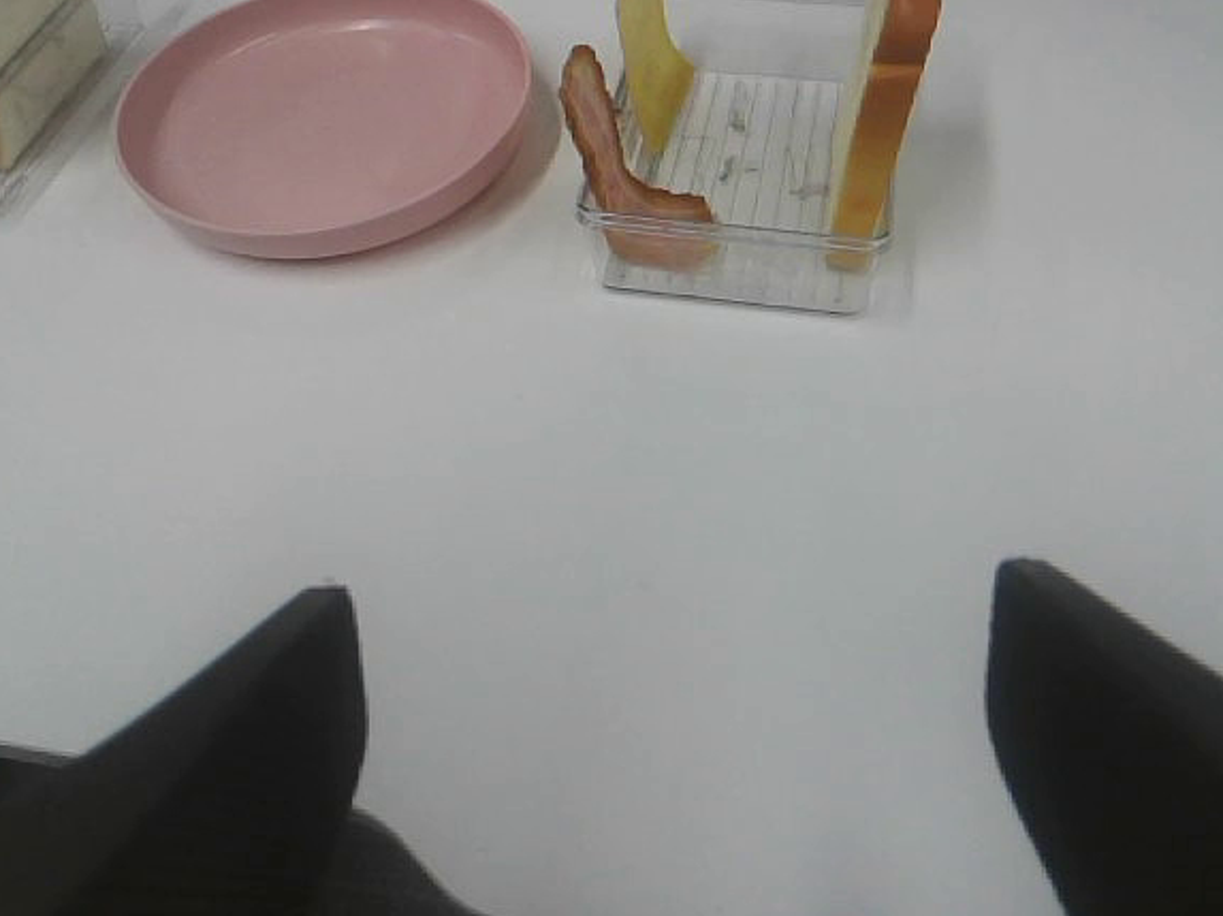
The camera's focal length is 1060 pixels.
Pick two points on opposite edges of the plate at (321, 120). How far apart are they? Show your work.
Physical size ≈ 19.8 cm
Opposite edges: (117, 154), (530, 85)
Apparent size = √((530 − 117)² + (154 − 85)²) = 419 px
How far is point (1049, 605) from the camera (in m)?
0.105
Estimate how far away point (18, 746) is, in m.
0.359
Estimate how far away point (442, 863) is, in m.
0.330
